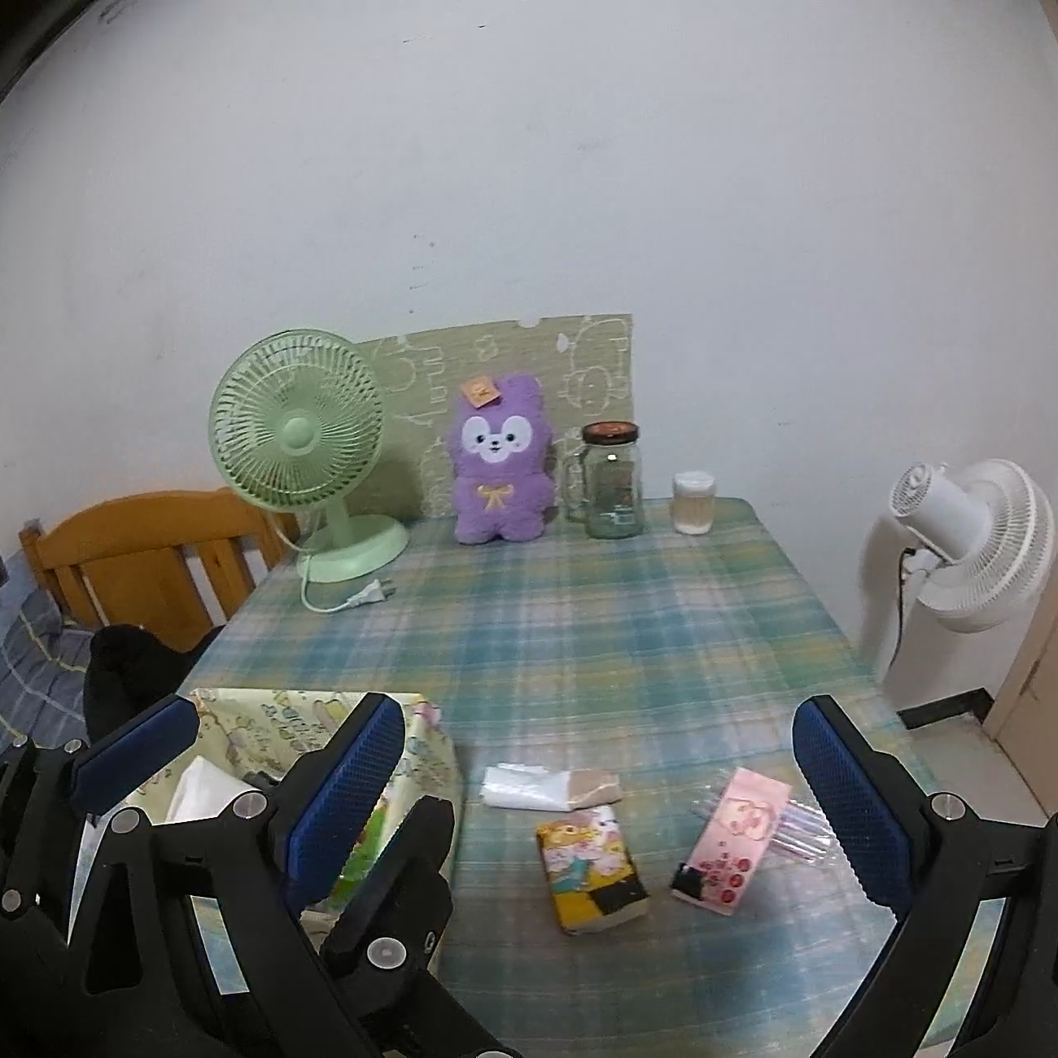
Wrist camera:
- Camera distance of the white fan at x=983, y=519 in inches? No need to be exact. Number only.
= 23
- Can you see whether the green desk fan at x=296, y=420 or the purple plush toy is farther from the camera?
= purple plush toy
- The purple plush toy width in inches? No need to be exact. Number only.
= 5
